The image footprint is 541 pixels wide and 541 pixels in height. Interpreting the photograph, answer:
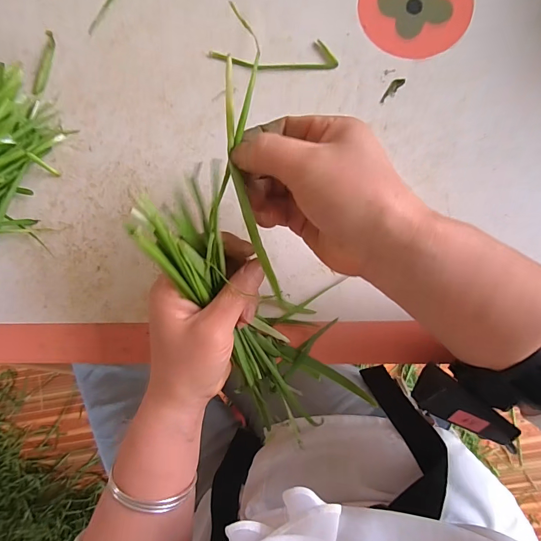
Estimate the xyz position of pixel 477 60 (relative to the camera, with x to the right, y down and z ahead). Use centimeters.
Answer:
(17.2, -17.1, 34.5)

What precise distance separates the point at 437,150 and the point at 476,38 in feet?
0.345

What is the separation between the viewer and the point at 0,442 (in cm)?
95.9

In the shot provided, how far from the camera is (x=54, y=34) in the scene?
0.371 meters

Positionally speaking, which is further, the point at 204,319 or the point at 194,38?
the point at 194,38

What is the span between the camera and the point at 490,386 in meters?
0.236

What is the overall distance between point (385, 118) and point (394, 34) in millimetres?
78

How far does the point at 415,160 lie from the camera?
12.80 inches

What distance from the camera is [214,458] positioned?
415 mm

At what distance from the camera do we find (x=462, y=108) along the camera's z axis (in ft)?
1.100

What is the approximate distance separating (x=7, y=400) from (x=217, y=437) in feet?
2.909

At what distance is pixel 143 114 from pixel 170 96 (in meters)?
0.030

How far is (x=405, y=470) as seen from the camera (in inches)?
12.43

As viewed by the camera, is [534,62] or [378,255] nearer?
[378,255]

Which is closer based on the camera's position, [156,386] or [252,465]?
[156,386]

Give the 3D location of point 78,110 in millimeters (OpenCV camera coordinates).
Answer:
(-175, -142, 352)

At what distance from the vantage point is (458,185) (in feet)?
1.046

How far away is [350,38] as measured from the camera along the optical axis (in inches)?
13.99

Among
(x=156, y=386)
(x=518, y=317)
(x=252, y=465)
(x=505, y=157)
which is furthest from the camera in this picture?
(x=252, y=465)

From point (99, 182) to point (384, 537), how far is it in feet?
1.126

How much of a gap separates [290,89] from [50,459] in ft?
3.721

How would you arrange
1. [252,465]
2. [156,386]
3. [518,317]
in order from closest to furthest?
[518,317]
[156,386]
[252,465]

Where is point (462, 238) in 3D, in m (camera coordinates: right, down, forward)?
(0.100, -0.015, 0.205)
